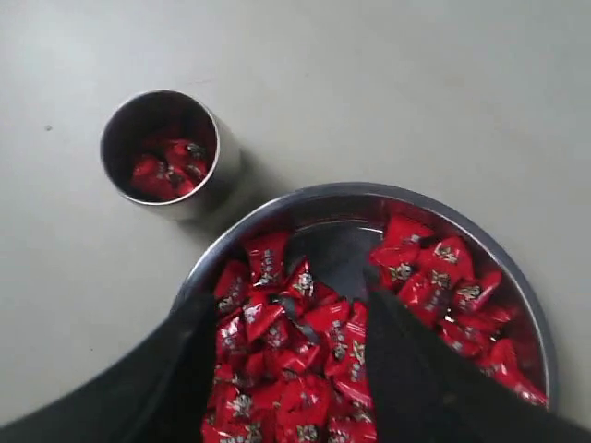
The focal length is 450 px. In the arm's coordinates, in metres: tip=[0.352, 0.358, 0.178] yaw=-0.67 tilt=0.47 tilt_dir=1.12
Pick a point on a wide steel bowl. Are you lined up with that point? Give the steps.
Wide steel bowl: at (335, 221)
Where the gripper would land: (316, 278)
Offset right in the picture ≈ 0.012 m
Offset up in the picture ≈ 0.039 m
Picture right, in the arm's axes = (cos(yaw), sin(yaw)) = (cos(-0.67), sin(-0.67)) = (0.784, -0.621)
Picture up, in the arm's axes = (-sin(yaw), cos(yaw)) = (0.621, 0.784)
Move = offset right × picture right + offset up × picture up = 0.012 × (0.784, -0.621) + 0.039 × (0.621, 0.784) = (0.034, 0.023) m
Goal = tip + move = (0.352, 0.358) + (0.034, 0.023) = (0.386, 0.381) m
Length of the move = √(0.034² + 0.023²) = 0.041 m
Lined up (within 0.02 m)? 0.041 ≥ 0.02, so no
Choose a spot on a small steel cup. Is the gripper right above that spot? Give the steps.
Small steel cup: at (150, 113)
Where the gripper would land: (316, 278)
Offset right in the picture ≈ -0.098 m
Offset up in the picture ≈ 0.097 m
Picture right, in the arm's axes = (cos(yaw), sin(yaw)) = (cos(-0.67), sin(-0.67)) = (0.784, -0.621)
Picture up, in the arm's axes = (-sin(yaw), cos(yaw)) = (0.621, 0.784)
Move = offset right × picture right + offset up × picture up = -0.098 × (0.784, -0.621) + 0.097 × (0.621, 0.784) = (-0.017, 0.137) m
Goal = tip + move = (0.352, 0.358) + (-0.017, 0.137) = (0.335, 0.495) m
Length of the move = √((-0.017)² + 0.137²) = 0.138 m
Lined up (within 0.02 m)? 0.138 ≥ 0.02, so no
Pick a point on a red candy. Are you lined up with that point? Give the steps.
Red candy: at (265, 249)
Where the gripper would land: (316, 278)
Offset right in the picture ≈ -0.033 m
Offset up in the picture ≈ 0.018 m
Picture right, in the arm's axes = (cos(yaw), sin(yaw)) = (cos(-0.67), sin(-0.67)) = (0.784, -0.621)
Picture up, in the arm's axes = (-sin(yaw), cos(yaw)) = (0.621, 0.784)
Move = offset right × picture right + offset up × picture up = -0.033 × (0.784, -0.621) + 0.018 × (0.621, 0.784) = (-0.015, 0.035) m
Goal = tip + move = (0.352, 0.358) + (-0.015, 0.035) = (0.337, 0.393) m
Length of the move = √((-0.015)² + 0.035²) = 0.038 m
Lined up (within 0.02 m)? 0.038 ≥ 0.02, so no
